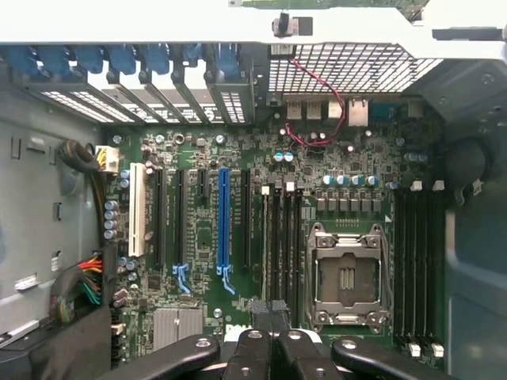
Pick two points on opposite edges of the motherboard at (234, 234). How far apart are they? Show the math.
Actual size: about 30.8 cm
Endpoints: (108, 234), (434, 234)
Apparent size = 434 - 108 = 326 px
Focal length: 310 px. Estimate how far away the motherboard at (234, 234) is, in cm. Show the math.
Distance = focal length * actual size / apparent size = 310 * 30.8 / 326 = 29.3 cm
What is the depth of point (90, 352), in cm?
24.2
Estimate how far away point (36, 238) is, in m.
0.221
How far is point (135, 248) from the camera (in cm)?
28.7
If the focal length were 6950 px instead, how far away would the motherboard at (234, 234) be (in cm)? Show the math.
Distance = focal length * actual size / apparent size = 6950 * 30.8 / 326 = 656.6 cm
